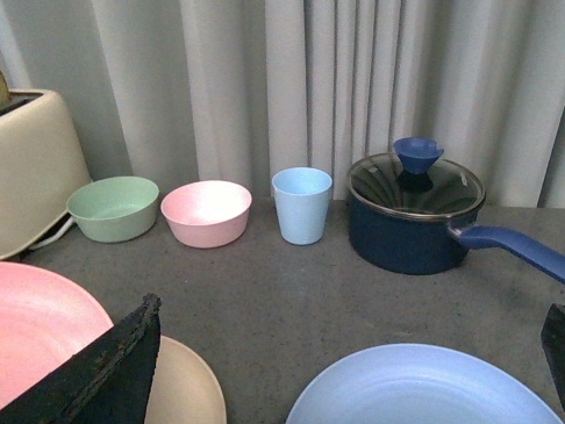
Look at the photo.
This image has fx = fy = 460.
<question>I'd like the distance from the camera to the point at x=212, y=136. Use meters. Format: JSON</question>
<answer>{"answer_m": 0.670}</answer>
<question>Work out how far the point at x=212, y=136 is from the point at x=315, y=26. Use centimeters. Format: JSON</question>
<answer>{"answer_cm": 21.1}</answer>
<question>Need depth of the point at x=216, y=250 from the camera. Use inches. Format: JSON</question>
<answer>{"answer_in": 23.5}</answer>
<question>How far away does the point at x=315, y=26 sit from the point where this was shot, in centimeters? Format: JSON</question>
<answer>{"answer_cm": 57.0}</answer>
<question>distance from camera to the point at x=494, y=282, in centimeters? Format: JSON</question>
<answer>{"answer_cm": 52.6}</answer>
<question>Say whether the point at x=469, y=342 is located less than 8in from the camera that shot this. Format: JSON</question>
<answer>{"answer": false}</answer>
